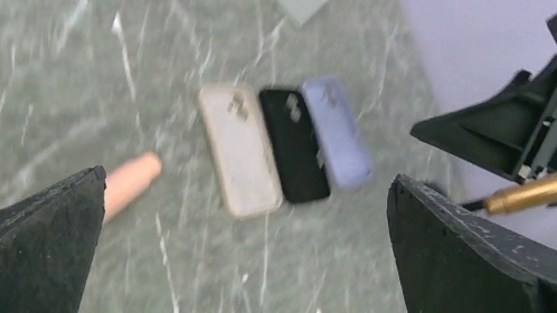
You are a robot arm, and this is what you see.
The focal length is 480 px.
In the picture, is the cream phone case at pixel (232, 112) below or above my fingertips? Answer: above
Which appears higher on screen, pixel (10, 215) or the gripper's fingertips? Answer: the gripper's fingertips
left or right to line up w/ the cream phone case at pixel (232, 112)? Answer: left
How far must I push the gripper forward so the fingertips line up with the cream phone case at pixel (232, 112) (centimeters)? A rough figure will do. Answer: 29 cm
